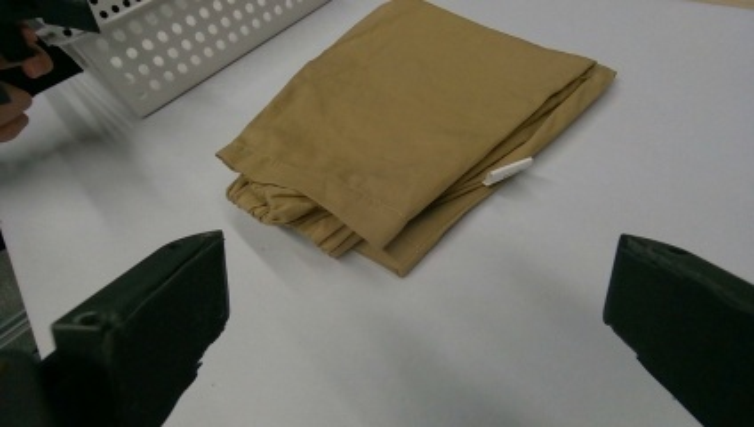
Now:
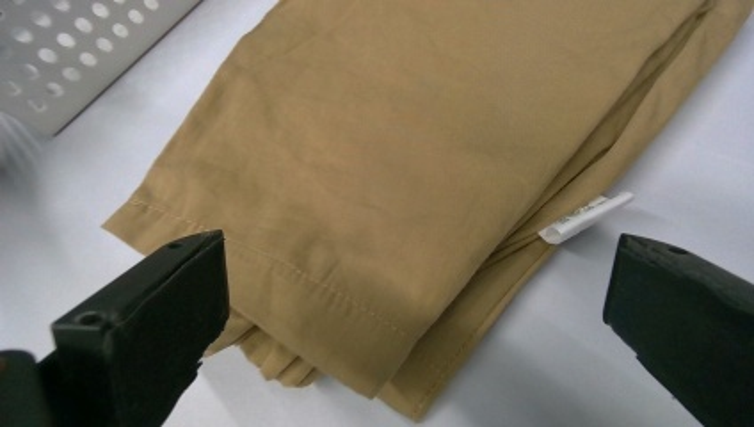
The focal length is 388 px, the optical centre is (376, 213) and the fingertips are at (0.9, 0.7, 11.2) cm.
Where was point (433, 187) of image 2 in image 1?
[423, 150]
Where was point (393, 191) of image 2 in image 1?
[399, 152]
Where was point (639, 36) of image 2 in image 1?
[546, 85]
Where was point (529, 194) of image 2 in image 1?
[477, 154]
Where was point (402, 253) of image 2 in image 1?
[402, 178]
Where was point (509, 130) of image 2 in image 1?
[469, 126]
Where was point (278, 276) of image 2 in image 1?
[329, 184]
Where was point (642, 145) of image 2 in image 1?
[544, 142]
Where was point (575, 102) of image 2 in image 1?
[507, 114]
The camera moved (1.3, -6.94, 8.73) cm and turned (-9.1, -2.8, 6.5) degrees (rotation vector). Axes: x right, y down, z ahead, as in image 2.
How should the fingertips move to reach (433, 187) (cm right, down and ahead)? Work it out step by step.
Match in image 1: (423, 150)
Lens distortion: small
With the camera's turn undone = (423, 150) rotated by (9.1, 2.8, -6.5) degrees = (433, 78)
Disparity in y = 78 - 187 = -109 px
Pixels from centre = 78 - 213 = -135 px
Depth = (focal length * move down - pixels from centre * move ahead) / disparity = (388 * (-6.94) - (-135) * 8.73) / (-109) = (-2692.72 - (-1178.55)) / (-109) = -1514.17 / (-109) = 13.9 cm
Right of the camera = (x - centre x) * depth / focal length = (433 - 376) * 13.9 / 388 = 2.0 cm
Down from the camera = (y - centre y) * depth / focal length = (187 - 213) * 13.9 / 388 = -0.9 cm
From the fingertips = (right, down, depth) - fingertips = (2.0, -0.9, 13.9) - (0.9, 0.7, 11.2) = (1.1, -1.6, 2.7) cm
Between the fingers? no
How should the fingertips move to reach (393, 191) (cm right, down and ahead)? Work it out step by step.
Match in image 1: (399, 152)
Lens distortion: small
With the camera's turn undone = (399, 152) rotated by (9.1, 2.8, -6.5) degrees = (408, 83)
Disparity in y = 83 - 191 = -108 px
Pixels from centre = 83 - 213 = -130 px
Depth = (focal length * move down - pixels from centre * move ahead) / disparity = (388 * (-6.94) - (-130) * 8.73) / (-108) = (-2692.72 - (-1134.9)) / (-108) = -1557.82 / (-108) = 14.4 cm
Right of the camera = (x - centre x) * depth / focal length = (393 - 376) * 14.4 / 388 = 0.6 cm
Down from the camera = (y - centre y) * depth / focal length = (191 - 213) * 14.4 / 388 = -0.8 cm
From the fingertips = (right, down, depth) - fingertips = (0.6, -0.8, 14.4) - (0.9, 0.7, 11.2) = (-0.3, -1.5, 3.2) cm
Between the fingers? no
